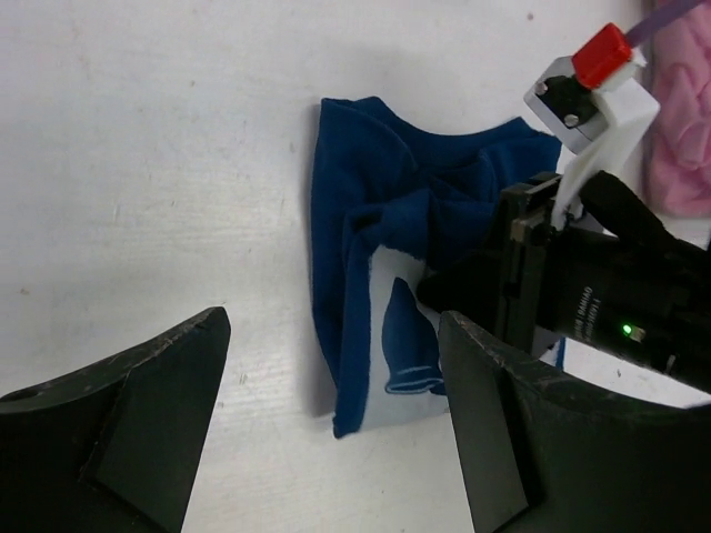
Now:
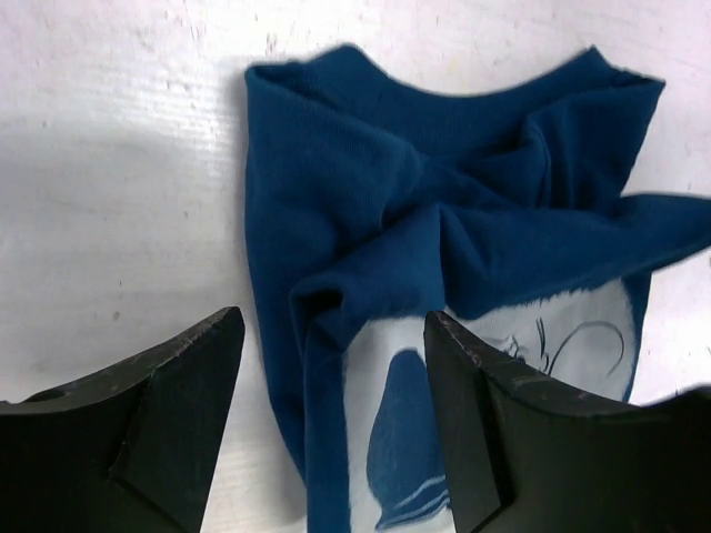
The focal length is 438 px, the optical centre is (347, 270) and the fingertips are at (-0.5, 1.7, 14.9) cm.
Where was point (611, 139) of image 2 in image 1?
[535, 170]
